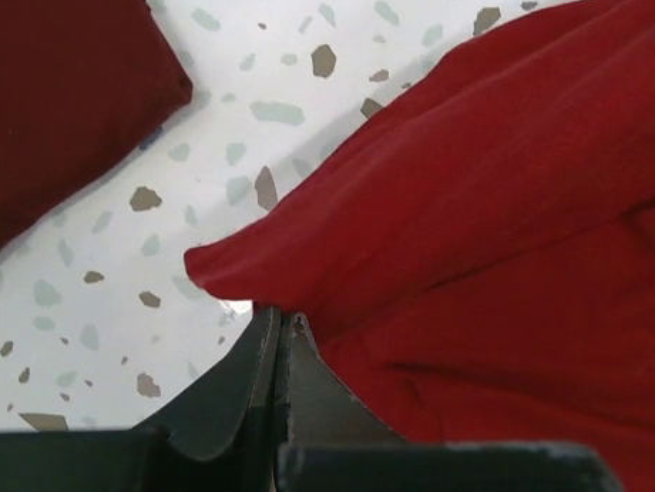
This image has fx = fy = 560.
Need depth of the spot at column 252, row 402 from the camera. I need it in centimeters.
I'd say 8.5 cm.
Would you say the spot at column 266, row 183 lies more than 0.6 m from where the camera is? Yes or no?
no
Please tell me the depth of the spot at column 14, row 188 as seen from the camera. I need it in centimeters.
It's roughly 30.7 cm from the lens.
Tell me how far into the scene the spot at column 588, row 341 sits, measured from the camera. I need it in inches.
Roughly 11.1 in from the viewpoint.
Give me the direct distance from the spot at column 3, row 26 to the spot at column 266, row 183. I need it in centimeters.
I'd say 18.1 cm.
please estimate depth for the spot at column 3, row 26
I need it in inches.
Around 12.4 in.
